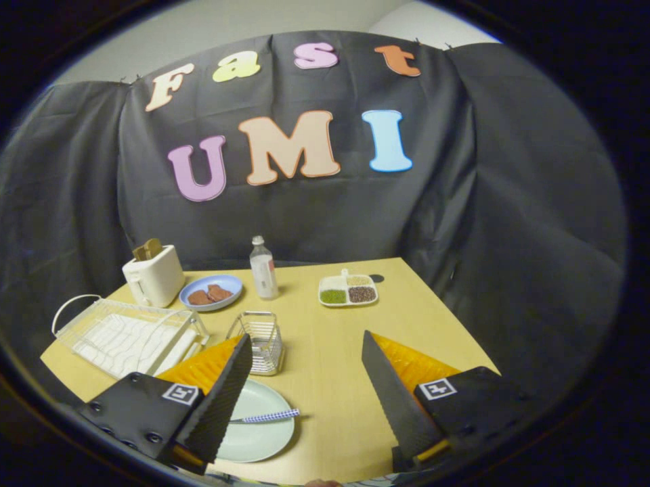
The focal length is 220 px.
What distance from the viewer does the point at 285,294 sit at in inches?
24.25

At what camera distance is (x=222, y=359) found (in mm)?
96

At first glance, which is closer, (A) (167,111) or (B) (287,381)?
(B) (287,381)

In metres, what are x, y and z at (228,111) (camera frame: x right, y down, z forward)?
(-0.395, -0.655, 0.720)

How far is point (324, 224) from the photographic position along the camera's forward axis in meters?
0.889

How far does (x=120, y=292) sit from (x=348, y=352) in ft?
3.119

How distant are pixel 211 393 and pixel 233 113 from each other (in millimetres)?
1023

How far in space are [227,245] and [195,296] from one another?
0.391 m

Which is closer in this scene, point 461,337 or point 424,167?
point 461,337

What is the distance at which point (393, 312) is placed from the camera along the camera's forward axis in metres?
0.489

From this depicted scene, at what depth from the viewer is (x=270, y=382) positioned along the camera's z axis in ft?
0.989

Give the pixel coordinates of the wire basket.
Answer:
(262, 341)

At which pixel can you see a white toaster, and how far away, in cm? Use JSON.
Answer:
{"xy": [154, 274], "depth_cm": 49.5}

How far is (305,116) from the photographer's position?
0.739m

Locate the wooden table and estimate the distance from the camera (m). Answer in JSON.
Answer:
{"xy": [338, 379], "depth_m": 0.307}

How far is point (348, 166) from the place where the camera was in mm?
807

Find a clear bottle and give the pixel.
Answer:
(263,268)

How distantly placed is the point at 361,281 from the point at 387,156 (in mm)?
557

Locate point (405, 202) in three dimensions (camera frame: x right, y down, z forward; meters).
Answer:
(0.318, -0.185, 0.817)

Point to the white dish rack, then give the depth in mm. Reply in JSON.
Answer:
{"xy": [131, 336], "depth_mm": 365}

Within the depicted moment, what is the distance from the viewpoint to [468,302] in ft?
2.794

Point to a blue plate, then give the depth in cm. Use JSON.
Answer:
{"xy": [211, 291], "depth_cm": 60.2}

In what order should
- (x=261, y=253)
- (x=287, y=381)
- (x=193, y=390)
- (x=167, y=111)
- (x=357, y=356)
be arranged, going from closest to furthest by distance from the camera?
(x=193, y=390), (x=287, y=381), (x=357, y=356), (x=261, y=253), (x=167, y=111)
